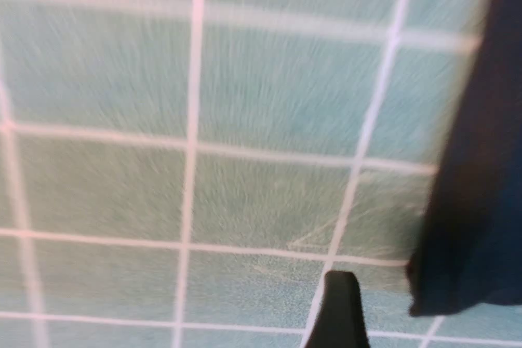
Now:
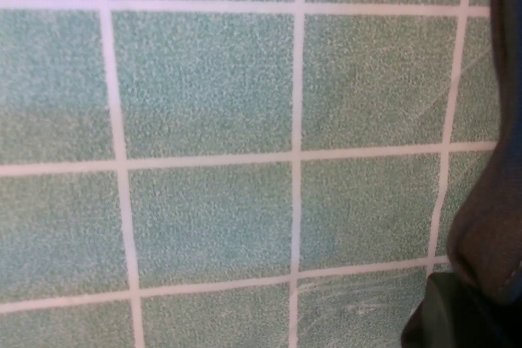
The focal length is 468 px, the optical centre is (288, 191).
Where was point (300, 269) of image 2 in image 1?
[367, 154]
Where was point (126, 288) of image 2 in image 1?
[184, 137]
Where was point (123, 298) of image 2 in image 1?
[179, 146]
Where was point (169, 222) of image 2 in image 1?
[238, 77]
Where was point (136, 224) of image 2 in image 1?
[202, 72]
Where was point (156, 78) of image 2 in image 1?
out of view
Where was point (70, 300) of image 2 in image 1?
[126, 137]
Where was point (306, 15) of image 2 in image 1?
out of view
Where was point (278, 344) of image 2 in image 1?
[325, 223]
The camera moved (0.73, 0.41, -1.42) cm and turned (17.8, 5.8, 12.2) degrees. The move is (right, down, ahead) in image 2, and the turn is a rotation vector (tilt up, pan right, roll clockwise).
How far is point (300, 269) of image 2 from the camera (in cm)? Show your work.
Match in image 1: (367, 154)
Lens distortion: small
Corrected for the turn = (367, 154) rotated by (-17.8, -5.8, -12.2) degrees = (326, 289)
Shift in x = 326 − 300 = 26 px
Pixels from centre = 326 − 288 = 38 px
Depth = (focal length × move right − pixels from centre × move ahead) / shift = (468 × 0.73 − 38 × (-1.42)) / 26 = (341.64 − (-53.96)) / 26 = 395.6 / 26 = 15.2 cm
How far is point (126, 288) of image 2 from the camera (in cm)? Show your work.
Match in image 1: (184, 137)
Lens distortion: small
Corrected for the turn = (184, 137) rotated by (-17.8, -5.8, -12.2) degrees = (137, 313)
Shift in y = 313 − 288 = 25 px
Pixels from centre = 313 − 191 = 122 px
Depth = (focal length × move down − pixels from centre × move ahead) / shift = (468 × 0.41 − 122 × (-1.42)) / 25 = (191.88 − (-173.24)) / 25 = 365.12 / 25 = 14.6 cm
